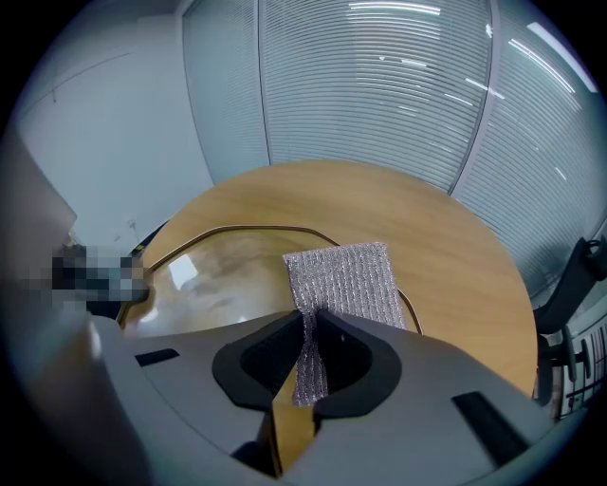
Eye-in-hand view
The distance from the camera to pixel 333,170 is 50 cm.
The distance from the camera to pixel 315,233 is 26 cm.
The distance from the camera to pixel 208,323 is 15 cm.
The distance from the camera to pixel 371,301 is 11 cm.
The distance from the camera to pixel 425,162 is 47 cm.
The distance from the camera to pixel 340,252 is 12 cm.
